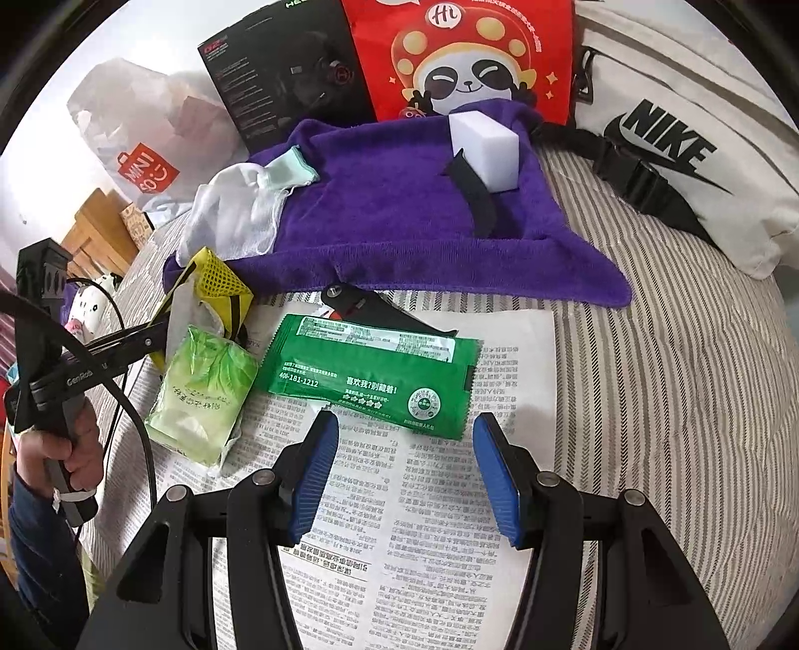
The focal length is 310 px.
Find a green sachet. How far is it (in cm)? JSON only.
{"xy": [409, 380], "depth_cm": 16.3}
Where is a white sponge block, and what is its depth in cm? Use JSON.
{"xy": [489, 145], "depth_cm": 18.8}
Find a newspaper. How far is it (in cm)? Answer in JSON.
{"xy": [403, 560], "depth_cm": 11.8}
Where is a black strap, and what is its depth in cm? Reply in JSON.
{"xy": [633, 179], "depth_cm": 18.8}
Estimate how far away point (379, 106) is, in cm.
28.4
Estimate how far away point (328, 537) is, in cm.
13.0
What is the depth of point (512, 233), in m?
0.197
